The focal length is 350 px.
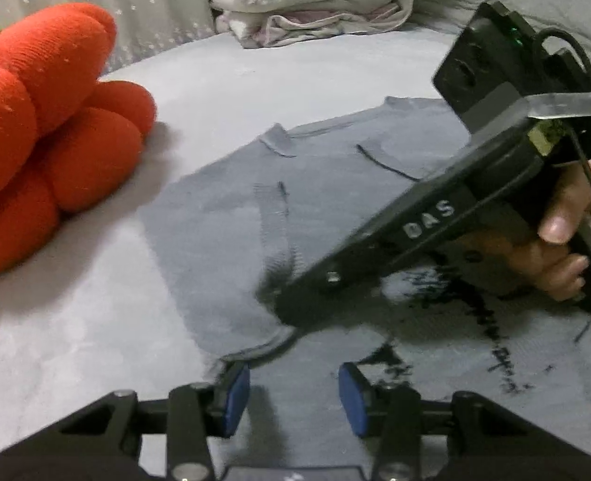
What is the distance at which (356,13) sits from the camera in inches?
30.65

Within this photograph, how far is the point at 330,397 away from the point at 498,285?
121mm

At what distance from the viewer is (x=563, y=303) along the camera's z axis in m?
0.167

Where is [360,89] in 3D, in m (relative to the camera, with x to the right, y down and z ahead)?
(0.088, -0.211, 0.451)

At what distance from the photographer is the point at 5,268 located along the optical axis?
0.259 meters

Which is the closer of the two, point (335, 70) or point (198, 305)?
point (198, 305)

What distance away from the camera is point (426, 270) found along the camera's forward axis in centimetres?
20.1

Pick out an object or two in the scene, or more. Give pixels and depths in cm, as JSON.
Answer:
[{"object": "orange plush toy", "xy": [14, 142], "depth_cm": 20.4}, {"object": "bed", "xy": [62, 379], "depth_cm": 17.2}, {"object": "grey knit sweater", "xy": [344, 219], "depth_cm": 24.4}]

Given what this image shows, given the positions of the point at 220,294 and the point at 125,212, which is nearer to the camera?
the point at 220,294

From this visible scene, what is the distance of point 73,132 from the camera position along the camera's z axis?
28.5cm

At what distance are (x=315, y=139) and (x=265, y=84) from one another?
240 mm

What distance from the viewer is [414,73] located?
1.630 feet

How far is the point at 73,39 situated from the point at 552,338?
0.406m

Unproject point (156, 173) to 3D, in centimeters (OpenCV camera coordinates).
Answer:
(-14.3, -7.3, 34.3)

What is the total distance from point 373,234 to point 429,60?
1.916ft

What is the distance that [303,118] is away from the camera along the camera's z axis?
0.391 meters

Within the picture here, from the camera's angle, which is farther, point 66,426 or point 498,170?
point 498,170

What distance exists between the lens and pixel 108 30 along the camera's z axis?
0.957ft
